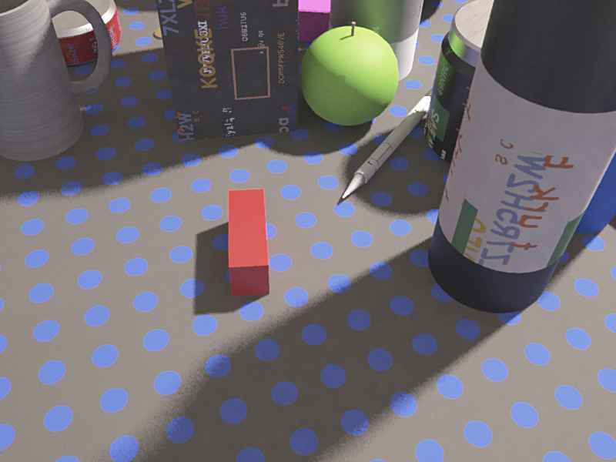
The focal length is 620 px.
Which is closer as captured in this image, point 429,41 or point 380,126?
point 380,126

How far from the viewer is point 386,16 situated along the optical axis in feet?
1.582

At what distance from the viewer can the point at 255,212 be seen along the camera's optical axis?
388 millimetres

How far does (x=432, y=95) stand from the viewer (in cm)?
45.4

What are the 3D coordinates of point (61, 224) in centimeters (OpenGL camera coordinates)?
(-16.5, 0.4, -41.6)

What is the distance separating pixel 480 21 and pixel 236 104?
180 mm

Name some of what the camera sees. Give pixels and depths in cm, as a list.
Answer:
- pen [389, 145]: 46.3 cm
- block [248, 242]: 37.1 cm
- mug [42, 78]: 42.0 cm

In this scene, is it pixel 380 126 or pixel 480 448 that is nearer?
pixel 480 448

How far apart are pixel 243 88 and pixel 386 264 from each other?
0.166 meters

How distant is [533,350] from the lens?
0.359 metres

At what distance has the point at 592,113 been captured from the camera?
0.264 metres

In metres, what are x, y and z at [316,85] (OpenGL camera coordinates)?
(0.006, 0.106, -0.454)

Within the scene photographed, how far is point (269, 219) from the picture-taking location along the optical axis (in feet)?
1.388

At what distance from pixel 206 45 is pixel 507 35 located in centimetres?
22.3

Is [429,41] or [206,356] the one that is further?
[429,41]

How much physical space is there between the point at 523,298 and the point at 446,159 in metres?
0.132

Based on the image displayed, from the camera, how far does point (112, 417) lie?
0.326 m

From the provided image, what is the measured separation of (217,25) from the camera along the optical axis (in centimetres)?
41.0
